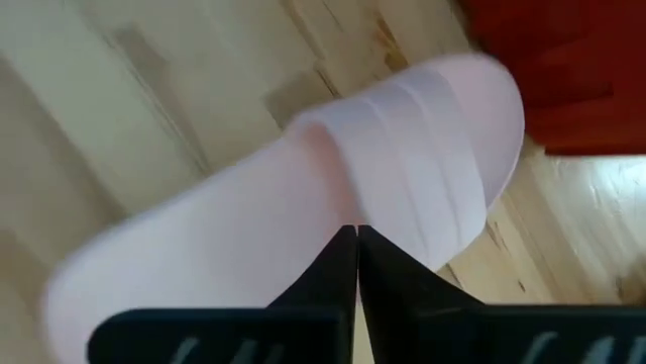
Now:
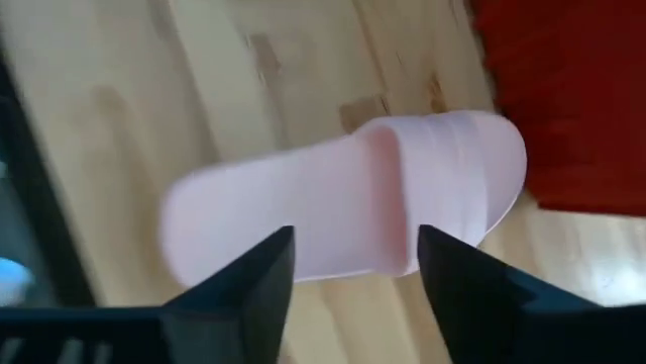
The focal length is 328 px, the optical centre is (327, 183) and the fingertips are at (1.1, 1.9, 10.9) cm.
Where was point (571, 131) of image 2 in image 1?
[574, 59]
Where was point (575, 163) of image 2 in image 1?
[585, 97]
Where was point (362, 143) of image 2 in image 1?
[298, 144]
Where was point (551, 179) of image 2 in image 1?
[555, 121]
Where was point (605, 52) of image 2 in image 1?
out of view
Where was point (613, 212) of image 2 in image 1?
[641, 152]
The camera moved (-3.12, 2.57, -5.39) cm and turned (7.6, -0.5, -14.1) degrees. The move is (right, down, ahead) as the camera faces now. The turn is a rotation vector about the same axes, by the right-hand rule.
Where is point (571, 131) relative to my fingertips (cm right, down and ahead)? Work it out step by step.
Match in image 1: (574, 59)
Lens distortion: small
Without the rotation = (574, 59) rotated by (-7.6, 0.5, 14.1) degrees = (589, 167)
Disparity in y = 167 − 131 = 36 px
Pixels from centre = 167 − 183 = -16 px
Depth = (focal length × move down − pixels from centre × move ahead) / disparity = (328 × 2.57 − (-16) × (-5.39)) / 36 = (842.96 − 86.24) / 36 = 756.72 / 36 = 21.0 cm
Right of the camera ≈ 15.8 cm
Down from the camera ≈ -3.3 cm
Offset = (right, down, depth) − fingertips = (15.8, -3.3, 21.0) − (1.1, 1.9, 10.9) = (14.7, -5.2, 10.1) cm
Between the fingers? no
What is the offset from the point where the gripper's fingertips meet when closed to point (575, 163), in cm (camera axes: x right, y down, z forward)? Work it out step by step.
Match in image 1: (585, 97)
Lens distortion: small
Without the rotation = (585, 97) rotated by (-7.6, 0.5, 14.1) degrees = (594, 206)
Disparity in y = 206 − 163 = 43 px
Pixels from centre = 206 − 183 = 23 px
Depth = (focal length × move down − pixels from centre × move ahead) / disparity = (328 × 2.57 − 23 × (-5.39)) / 43 = (842.96 − (-123.97)) / 43 = 966.93 / 43 = 22.5 cm
Right of the camera ≈ 17.2 cm
Down from the camera ≈ -1.4 cm
Offset = (right, down, depth) − fingertips = (17.2, -1.4, 22.5) − (1.1, 1.9, 10.9) = (16.1, -3.3, 11.6) cm
Between the fingers? no
